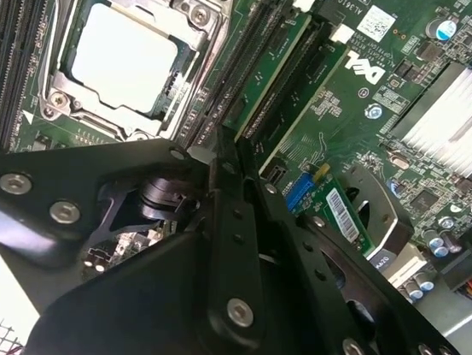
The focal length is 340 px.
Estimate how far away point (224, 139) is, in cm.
15.3
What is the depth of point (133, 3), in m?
0.148
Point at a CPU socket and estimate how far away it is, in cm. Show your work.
Pixel: (136, 41)
Endpoints: (49, 35), (211, 66)
Span in pixels = √((211 - 49)² + (66 - 35)²) = 165 px
Physical span ≈ 7.9 cm
Depth = focal length · physical span / span in pixels = 340 · 7.9 / 165 = 16.3 cm
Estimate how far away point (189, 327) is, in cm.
6.5
